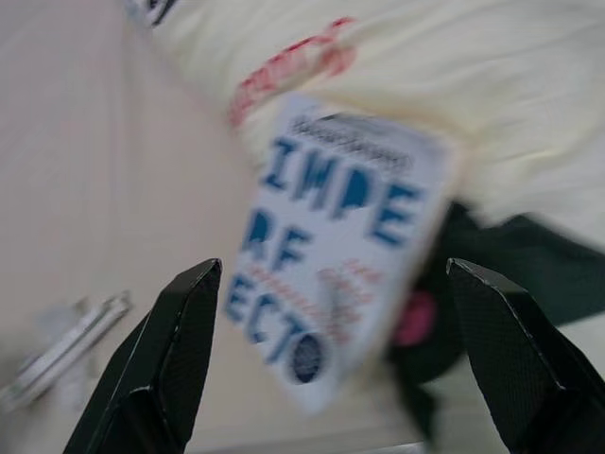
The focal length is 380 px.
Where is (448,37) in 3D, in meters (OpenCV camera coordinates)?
(0.095, -0.120, 0.248)

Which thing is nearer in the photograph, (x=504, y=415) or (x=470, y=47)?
(x=504, y=415)

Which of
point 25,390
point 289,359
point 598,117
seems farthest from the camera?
point 25,390

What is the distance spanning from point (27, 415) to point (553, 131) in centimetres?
49.5

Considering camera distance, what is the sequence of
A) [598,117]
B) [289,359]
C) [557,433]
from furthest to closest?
[289,359] > [598,117] > [557,433]

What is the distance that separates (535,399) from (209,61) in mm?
357

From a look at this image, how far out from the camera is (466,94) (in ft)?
0.770

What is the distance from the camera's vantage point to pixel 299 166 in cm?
27.2

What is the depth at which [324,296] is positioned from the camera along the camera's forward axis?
252 mm

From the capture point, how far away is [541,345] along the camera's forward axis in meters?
0.072

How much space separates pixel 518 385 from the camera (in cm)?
7.7

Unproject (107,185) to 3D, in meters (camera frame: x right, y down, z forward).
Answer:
(-0.230, -0.042, 0.445)

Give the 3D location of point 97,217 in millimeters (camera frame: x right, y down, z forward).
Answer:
(-234, -5, 431)

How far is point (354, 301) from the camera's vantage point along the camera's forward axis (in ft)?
0.767

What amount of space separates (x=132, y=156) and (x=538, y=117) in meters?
0.409

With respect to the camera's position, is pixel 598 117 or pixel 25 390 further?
pixel 25 390

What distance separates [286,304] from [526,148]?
180mm

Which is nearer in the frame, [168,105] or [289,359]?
[289,359]

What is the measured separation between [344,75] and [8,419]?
44.7 cm

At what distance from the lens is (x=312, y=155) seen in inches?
10.41

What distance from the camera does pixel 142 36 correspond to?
16.56 inches

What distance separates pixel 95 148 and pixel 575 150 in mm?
492

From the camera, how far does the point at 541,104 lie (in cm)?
21.3
